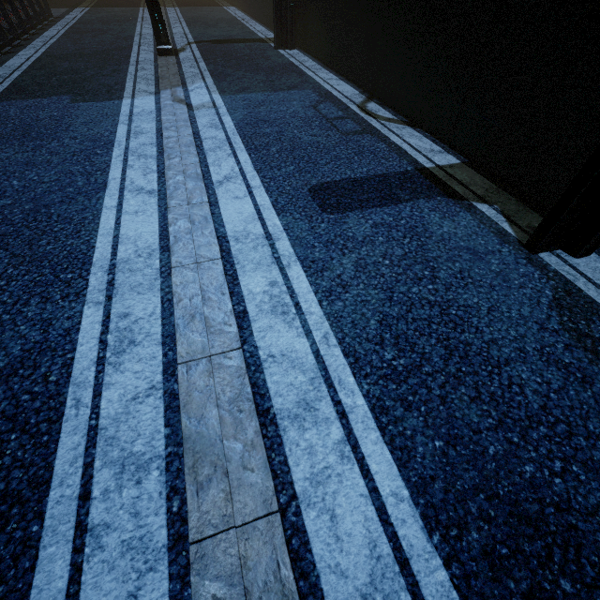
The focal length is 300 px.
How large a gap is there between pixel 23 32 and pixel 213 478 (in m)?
18.4

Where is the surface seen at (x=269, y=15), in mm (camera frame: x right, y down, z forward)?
(-1394, -13019, 13727)

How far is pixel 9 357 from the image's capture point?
2582mm

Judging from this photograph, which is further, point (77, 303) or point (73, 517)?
point (77, 303)

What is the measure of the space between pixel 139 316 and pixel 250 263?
1262 mm

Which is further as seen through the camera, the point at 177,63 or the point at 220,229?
the point at 177,63

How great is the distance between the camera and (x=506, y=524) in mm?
1886

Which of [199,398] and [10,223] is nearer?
[199,398]

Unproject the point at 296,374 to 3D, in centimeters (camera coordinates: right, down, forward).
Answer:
(-3, 63, 253)

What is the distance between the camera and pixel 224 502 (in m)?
1.92

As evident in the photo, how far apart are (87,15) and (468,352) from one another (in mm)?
23958

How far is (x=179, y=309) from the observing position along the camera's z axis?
115 inches

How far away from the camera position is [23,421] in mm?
2236

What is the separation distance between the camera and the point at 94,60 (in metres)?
9.49

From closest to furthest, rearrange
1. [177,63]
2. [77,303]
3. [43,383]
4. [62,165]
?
[43,383], [77,303], [62,165], [177,63]

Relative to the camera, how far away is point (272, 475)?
2.05m

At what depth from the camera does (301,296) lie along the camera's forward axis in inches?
122

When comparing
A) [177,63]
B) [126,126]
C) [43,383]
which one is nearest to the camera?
[43,383]

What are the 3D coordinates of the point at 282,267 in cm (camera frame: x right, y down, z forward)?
(-20, -37, 339)

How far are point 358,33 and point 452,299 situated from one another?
8.03 meters

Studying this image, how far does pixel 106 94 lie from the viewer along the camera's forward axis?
7.31 m

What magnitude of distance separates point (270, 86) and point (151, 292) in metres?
7.45

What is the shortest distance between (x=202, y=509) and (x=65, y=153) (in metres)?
6.11
